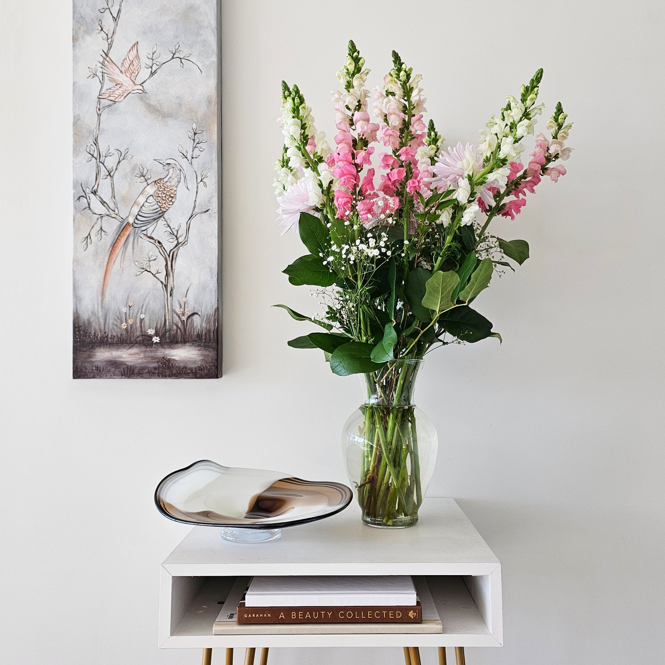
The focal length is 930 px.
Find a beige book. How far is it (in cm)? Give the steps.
Location: (326, 628)
Edge pixels: (215, 622), (438, 618)
Span in pixels = sqrt((438 - 215)**2 + (622 - 618)**2) = 223 px
Physical span ~ 31.1 cm
Distance from the camera = focal length * physical span / span in pixels = 930 * 31.1 / 223 = 129.7 cm
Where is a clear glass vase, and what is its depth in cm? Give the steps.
Location: (390, 447)
Edge pixels: (388, 527), (392, 361)
Span in pixels = sqrt((392 - 388)**2 + (527 - 361)**2) = 166 px
Physical span ~ 25.5 cm
Distance from the camera = focal length * physical span / span in pixels = 930 * 25.5 / 166 = 142.9 cm
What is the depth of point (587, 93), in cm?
164.9
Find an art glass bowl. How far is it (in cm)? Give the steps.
Location: (246, 499)
Edge pixels: (155, 495), (348, 504)
Span in pixels = sqrt((348 - 155)**2 + (504 - 495)**2) = 193 px
Physical span ~ 30.0 cm
Distance from the camera = focal length * physical span / span in pixels = 930 * 30.0 / 193 = 144.6 cm
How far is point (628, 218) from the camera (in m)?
1.647
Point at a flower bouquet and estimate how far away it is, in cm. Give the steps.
Location: (402, 250)
Edge pixels: (371, 523), (418, 74)
Span in pixels = sqrt((418 - 371)**2 + (523 - 74)**2) = 451 px
Physical span ~ 66.6 cm
Distance from the camera = focal length * physical span / span in pixels = 930 * 66.6 / 451 = 137.3 cm
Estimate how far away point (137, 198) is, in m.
1.635
